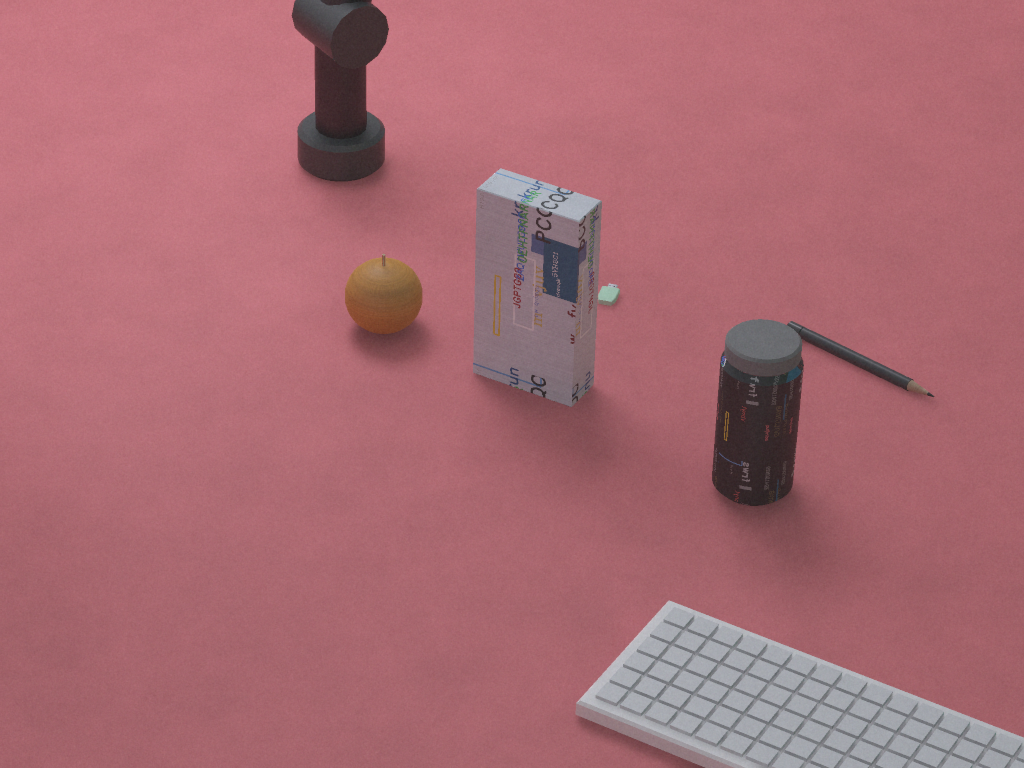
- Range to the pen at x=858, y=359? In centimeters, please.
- 250 cm
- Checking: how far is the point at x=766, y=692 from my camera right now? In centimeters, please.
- 216 cm
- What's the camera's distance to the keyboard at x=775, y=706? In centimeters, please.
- 215 cm
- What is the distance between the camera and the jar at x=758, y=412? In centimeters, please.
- 230 cm
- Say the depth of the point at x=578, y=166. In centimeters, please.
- 274 cm
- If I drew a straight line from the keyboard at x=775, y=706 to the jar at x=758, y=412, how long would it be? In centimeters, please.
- 25 cm
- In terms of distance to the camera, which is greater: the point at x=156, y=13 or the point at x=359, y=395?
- the point at x=156, y=13
